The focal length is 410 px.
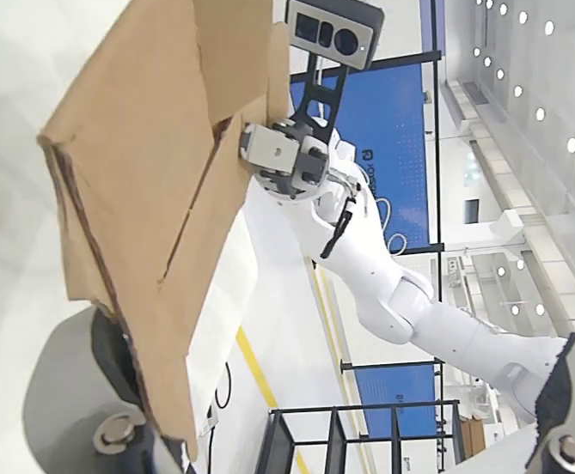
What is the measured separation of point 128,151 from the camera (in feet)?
0.401

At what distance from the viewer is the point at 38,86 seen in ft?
1.210

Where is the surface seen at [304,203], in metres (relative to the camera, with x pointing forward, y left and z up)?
(0.421, -0.017, 0.033)

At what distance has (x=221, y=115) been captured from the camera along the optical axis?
19.4 centimetres

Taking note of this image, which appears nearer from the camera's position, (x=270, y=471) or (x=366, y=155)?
(x=270, y=471)

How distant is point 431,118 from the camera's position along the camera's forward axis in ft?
10.195

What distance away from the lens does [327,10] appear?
302 millimetres

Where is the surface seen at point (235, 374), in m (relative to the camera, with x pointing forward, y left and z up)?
(2.089, 0.276, -0.700)

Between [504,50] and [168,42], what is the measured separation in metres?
7.723

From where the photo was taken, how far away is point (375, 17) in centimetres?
30.1

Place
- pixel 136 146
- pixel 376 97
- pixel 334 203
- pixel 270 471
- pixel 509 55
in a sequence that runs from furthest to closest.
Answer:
1. pixel 509 55
2. pixel 376 97
3. pixel 270 471
4. pixel 334 203
5. pixel 136 146

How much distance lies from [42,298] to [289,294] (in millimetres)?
2788

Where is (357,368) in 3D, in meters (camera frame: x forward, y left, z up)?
(3.889, -0.669, -1.284)

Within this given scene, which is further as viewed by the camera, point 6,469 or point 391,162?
point 391,162

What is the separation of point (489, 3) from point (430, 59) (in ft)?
15.725

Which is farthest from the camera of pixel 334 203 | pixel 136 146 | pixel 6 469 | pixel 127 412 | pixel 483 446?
pixel 483 446

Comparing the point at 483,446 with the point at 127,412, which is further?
the point at 483,446

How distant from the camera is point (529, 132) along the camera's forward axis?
5820mm

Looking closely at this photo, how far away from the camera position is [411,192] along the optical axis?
10.721ft

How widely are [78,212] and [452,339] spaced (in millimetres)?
610

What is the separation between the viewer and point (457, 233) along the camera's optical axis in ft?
19.370

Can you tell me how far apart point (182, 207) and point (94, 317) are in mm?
66

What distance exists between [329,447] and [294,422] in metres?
0.717
